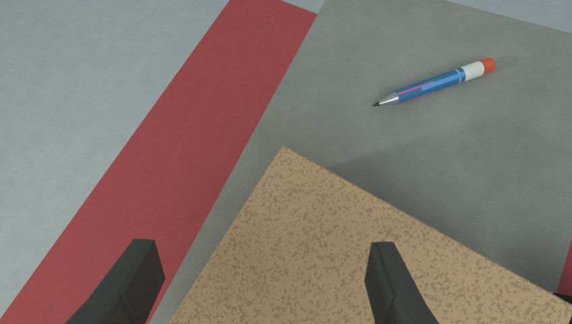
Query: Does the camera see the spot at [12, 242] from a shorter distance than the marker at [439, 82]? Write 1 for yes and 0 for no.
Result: 0
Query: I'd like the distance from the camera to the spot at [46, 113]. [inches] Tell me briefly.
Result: The spot at [46, 113] sits 44.1 inches from the camera.
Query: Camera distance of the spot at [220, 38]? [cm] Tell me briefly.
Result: The spot at [220, 38] sits 29.6 centimetres from the camera.
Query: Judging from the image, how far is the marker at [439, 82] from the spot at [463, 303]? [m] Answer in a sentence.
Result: The marker at [439, 82] and the spot at [463, 303] are 0.171 metres apart.
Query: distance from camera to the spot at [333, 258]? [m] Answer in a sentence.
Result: From the lens, the spot at [333, 258] is about 0.149 metres away.
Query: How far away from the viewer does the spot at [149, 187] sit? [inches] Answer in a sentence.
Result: Measured from the camera, the spot at [149, 187] is 10.3 inches away.
